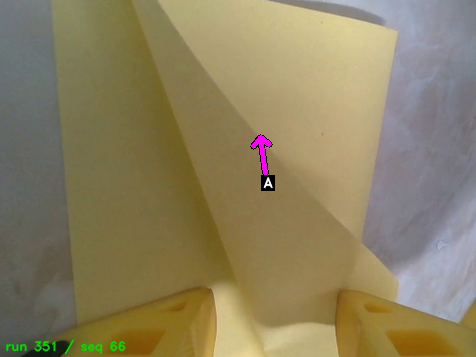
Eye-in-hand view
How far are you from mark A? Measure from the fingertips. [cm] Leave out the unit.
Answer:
4.4
